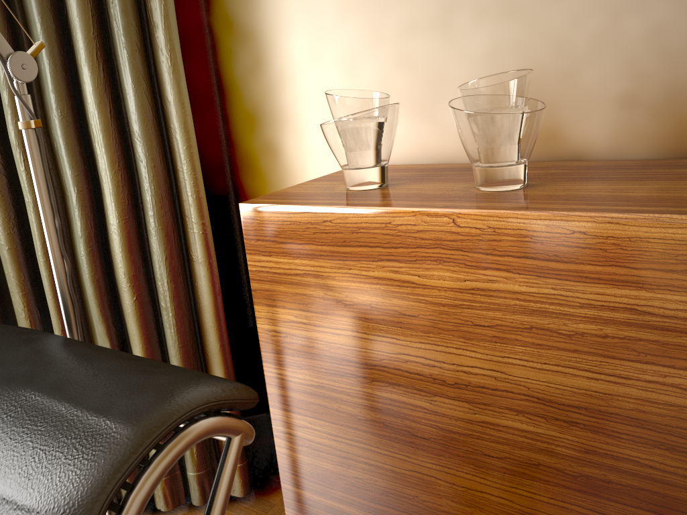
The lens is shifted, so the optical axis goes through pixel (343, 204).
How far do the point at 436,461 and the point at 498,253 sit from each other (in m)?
0.40

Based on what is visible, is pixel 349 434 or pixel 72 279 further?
pixel 72 279

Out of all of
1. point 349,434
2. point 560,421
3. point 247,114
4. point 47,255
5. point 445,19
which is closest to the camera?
point 560,421

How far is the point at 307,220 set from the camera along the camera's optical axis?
105 centimetres

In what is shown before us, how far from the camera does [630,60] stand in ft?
3.62

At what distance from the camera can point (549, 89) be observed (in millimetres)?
1194

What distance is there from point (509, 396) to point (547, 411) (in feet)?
0.19

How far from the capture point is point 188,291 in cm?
161

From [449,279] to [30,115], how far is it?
734 mm

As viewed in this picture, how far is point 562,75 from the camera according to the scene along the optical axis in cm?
117

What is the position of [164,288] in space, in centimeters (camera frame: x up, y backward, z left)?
(-22, -152, 46)

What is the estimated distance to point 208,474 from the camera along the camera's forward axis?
1.61m

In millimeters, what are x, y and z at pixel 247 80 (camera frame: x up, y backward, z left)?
(341, -1629, 263)

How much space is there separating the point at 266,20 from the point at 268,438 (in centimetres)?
129

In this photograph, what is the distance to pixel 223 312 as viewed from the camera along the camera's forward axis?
1.57 metres

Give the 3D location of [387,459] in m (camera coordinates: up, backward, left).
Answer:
(-0.46, -1.07, -0.08)

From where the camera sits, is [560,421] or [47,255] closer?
[560,421]

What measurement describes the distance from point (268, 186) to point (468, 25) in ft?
2.35

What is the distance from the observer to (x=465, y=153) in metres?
1.32

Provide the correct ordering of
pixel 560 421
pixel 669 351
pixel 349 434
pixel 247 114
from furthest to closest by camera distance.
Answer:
pixel 247 114 → pixel 349 434 → pixel 560 421 → pixel 669 351

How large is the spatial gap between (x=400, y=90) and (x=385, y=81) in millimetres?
45

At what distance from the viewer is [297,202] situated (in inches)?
42.4

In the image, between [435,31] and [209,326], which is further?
[209,326]
